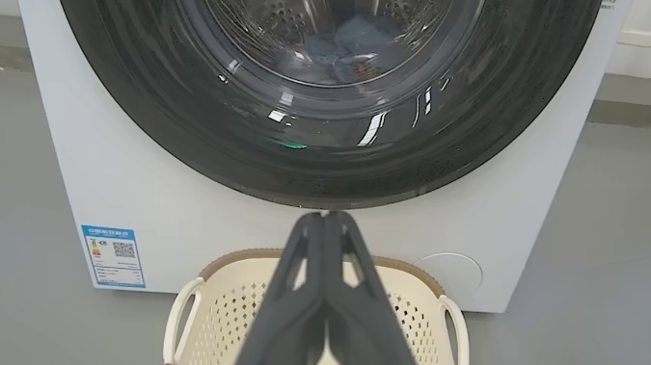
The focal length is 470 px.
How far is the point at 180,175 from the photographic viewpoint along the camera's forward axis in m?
0.524

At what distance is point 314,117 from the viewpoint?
0.484 m

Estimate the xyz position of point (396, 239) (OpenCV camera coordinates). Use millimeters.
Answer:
(86, 70, 578)

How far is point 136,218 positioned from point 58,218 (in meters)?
0.274

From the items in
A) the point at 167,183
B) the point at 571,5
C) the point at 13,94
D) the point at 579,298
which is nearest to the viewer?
the point at 571,5

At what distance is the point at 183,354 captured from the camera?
1.533ft

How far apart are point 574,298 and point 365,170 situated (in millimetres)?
456

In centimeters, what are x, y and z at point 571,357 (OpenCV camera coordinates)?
(32.3, 23.1, 62.6)

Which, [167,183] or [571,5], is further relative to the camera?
[167,183]

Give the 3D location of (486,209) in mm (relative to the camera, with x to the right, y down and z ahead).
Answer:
(187, 32, 548)

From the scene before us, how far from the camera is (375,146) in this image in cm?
46.6

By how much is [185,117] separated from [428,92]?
238mm

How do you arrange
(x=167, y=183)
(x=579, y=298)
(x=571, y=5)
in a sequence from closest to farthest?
(x=571, y=5) < (x=167, y=183) < (x=579, y=298)

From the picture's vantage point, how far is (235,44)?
466mm

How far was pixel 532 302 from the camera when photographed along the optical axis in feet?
2.298

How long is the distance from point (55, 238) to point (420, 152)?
0.574 metres

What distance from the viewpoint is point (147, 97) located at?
44.1cm

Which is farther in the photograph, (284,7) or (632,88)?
(632,88)

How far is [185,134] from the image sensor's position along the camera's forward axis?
46.0cm

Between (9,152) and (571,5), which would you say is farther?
(9,152)

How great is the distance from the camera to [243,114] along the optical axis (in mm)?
467

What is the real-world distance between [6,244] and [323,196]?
0.523 meters

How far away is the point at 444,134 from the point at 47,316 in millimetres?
544
